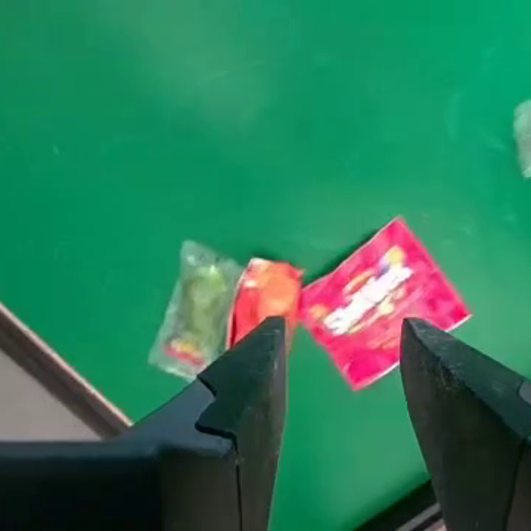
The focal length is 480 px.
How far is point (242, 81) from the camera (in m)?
0.25
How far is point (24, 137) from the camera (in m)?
0.26
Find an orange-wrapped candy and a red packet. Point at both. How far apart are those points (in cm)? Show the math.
Orange-wrapped candy: pixel (269, 286), depth ≈ 27.3 cm
Red packet: pixel (387, 286), depth ≈ 28.0 cm
Offset across the image ≈ 6.8 cm
Depth offset = 28.0 - 27.3 = 0.7 cm
Straight-line distance = √(offset across the image² + depth offset²) = √(6.8² + 0.7²) = 6.8 cm
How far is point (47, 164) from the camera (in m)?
0.26
